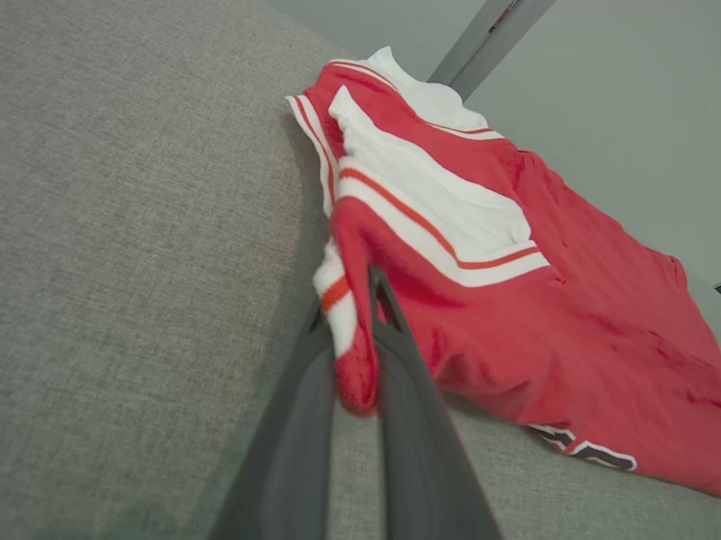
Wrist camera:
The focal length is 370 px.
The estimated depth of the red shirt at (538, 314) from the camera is 198mm.
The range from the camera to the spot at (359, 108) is 192mm.
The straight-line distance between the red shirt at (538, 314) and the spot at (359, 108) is 146mm.
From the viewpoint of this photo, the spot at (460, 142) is 267mm away.
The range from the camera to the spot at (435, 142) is 244mm.
